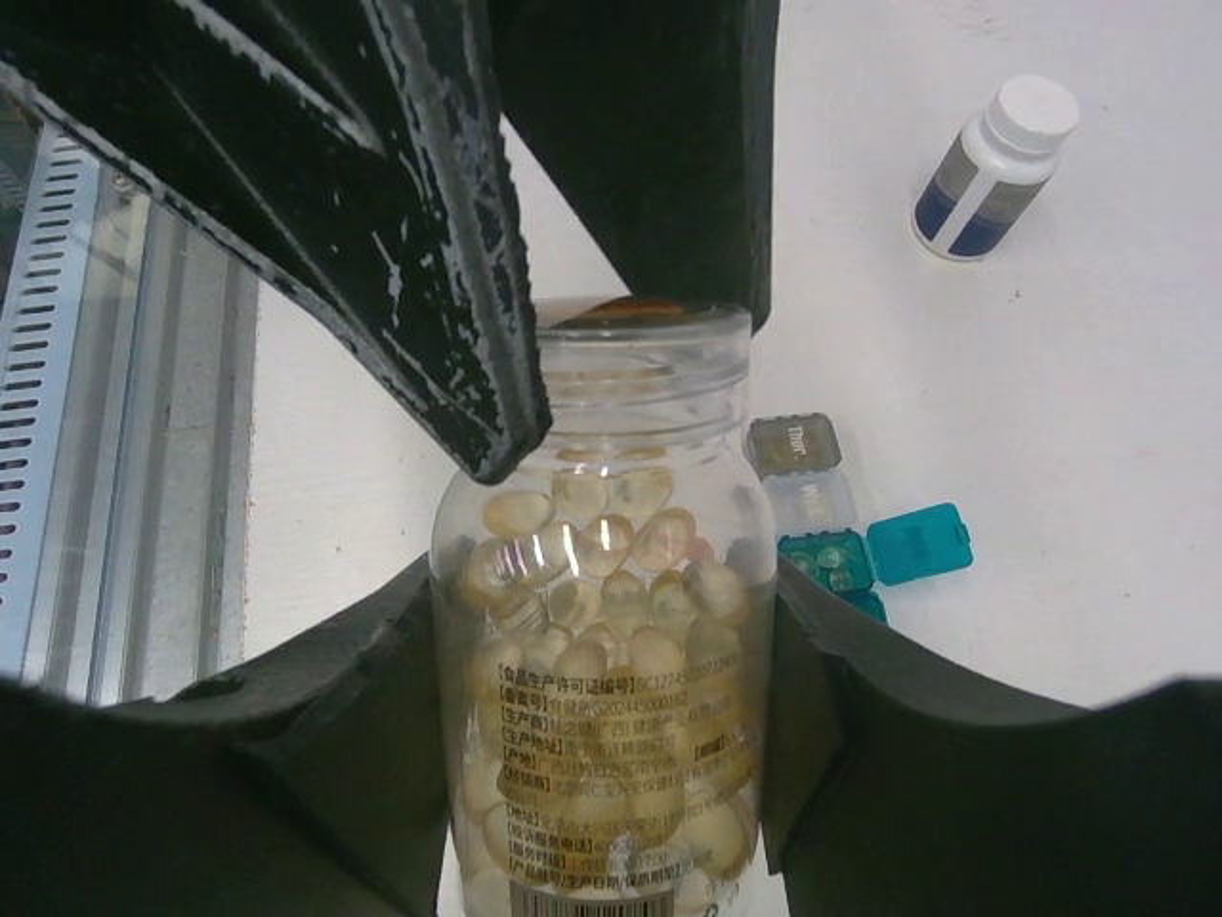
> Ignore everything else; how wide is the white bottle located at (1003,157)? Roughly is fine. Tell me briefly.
Best guess: 0.05m.
